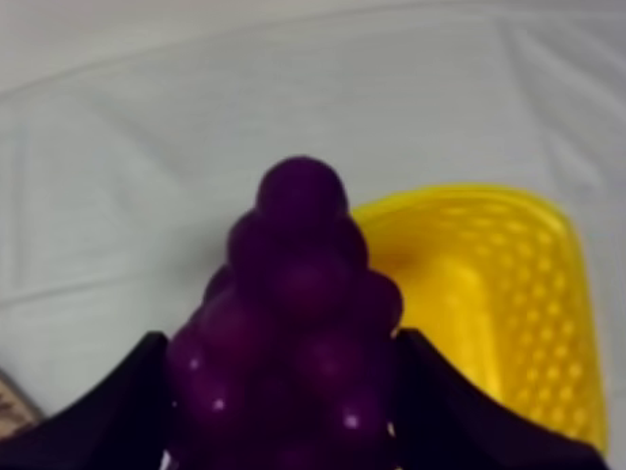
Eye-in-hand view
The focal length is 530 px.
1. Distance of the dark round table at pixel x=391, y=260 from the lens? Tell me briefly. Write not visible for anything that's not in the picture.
not visible
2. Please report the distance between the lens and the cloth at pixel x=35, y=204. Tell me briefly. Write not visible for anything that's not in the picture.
The cloth at pixel x=35, y=204 sits 39.9 cm from the camera.
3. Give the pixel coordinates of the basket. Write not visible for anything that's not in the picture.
x=511, y=299
